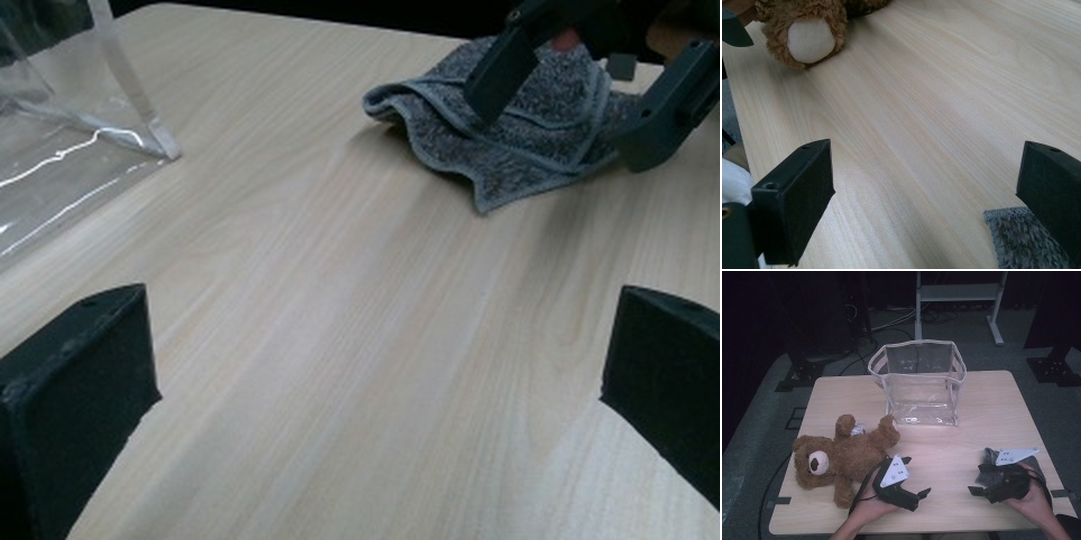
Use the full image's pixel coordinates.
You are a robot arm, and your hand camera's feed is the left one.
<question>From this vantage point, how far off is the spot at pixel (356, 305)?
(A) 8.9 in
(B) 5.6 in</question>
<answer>(A)</answer>
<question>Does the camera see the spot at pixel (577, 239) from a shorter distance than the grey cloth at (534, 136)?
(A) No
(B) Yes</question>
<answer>(B)</answer>
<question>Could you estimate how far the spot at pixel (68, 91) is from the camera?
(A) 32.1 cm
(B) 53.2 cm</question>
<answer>(A)</answer>
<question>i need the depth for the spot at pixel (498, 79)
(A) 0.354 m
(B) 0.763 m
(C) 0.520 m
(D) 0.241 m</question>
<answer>(D)</answer>
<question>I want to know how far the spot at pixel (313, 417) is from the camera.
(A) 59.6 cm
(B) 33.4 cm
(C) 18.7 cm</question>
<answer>(C)</answer>
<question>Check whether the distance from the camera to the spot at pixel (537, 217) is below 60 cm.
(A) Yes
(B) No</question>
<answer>(A)</answer>
